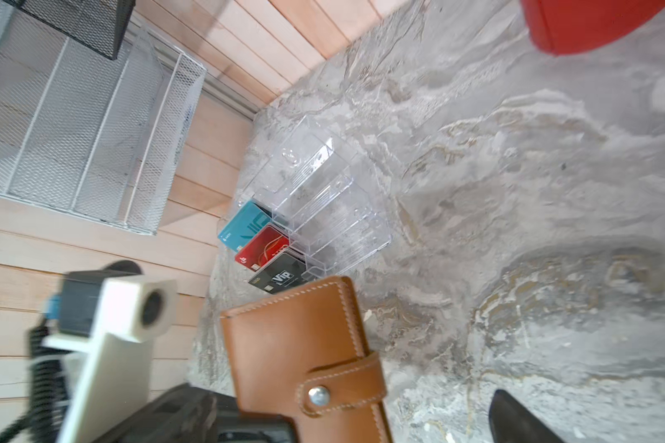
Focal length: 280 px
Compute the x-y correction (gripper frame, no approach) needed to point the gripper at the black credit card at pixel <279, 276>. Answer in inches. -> 3.4 inches to the left, 4.0 inches down
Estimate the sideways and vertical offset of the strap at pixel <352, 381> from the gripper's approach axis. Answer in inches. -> 0.1 inches to the right, 1.3 inches down
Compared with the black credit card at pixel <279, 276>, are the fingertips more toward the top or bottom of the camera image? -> bottom
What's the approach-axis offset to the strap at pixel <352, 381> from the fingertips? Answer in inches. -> 1.4 inches
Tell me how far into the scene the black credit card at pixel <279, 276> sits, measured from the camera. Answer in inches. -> 13.9 inches
